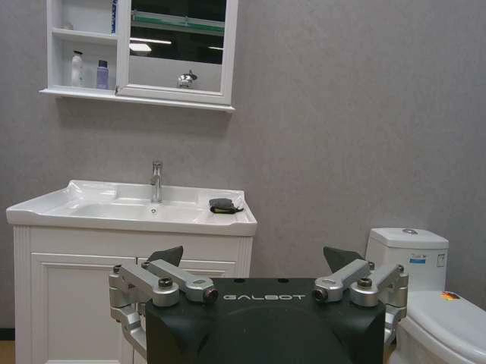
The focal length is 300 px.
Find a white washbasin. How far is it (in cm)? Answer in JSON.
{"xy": [88, 204], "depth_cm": 125.0}
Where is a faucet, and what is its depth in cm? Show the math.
Location: (156, 181)
Opposite edges: (156, 161), (156, 202)
Size in pixels = 202 - 161 = 41 px
True size: about 18.9 cm
Distance from the camera = focal length * true size / size in pixels = 300 * 18.9 / 41 = 138.3 cm
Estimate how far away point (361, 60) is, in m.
1.384
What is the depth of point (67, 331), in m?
0.991
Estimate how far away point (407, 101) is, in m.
1.428
